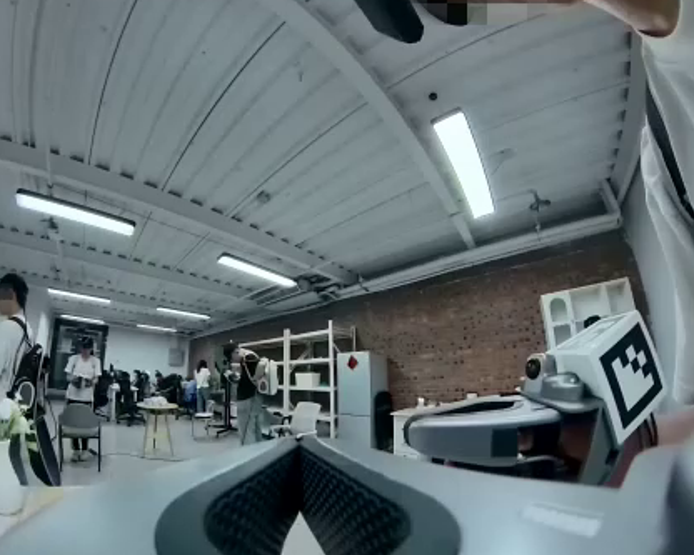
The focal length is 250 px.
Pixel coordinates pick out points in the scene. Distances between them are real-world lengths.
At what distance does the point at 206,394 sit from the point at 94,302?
2970 mm

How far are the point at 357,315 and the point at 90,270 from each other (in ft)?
15.529

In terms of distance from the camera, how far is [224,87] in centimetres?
134.3

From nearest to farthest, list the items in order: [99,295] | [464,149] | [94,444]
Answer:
1. [464,149]
2. [94,444]
3. [99,295]

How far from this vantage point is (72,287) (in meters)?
3.059

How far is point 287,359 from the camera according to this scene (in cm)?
398.5

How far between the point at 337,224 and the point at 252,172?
3.922 feet

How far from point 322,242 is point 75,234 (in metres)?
3.387

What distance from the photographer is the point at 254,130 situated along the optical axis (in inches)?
67.85

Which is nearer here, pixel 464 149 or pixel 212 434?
pixel 464 149

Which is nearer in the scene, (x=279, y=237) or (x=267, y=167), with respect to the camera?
(x=267, y=167)

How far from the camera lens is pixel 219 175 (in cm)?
205.5

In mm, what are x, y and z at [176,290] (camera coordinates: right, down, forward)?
(-3335, 184, 4205)

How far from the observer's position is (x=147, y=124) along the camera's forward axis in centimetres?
137.7

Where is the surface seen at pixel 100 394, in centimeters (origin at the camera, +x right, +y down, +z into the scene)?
(-494.2, 227.6, 320.5)

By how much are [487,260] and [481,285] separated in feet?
1.110

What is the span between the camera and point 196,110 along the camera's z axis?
1.430 m

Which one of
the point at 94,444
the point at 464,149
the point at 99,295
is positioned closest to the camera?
the point at 464,149

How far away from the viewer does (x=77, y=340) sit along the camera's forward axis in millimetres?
3334

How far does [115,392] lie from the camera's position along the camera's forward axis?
3.419 metres

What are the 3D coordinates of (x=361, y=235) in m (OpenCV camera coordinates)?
(0.186, -0.538, 3.281)

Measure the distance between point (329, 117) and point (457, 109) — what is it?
2.844ft

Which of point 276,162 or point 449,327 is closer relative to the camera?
point 276,162
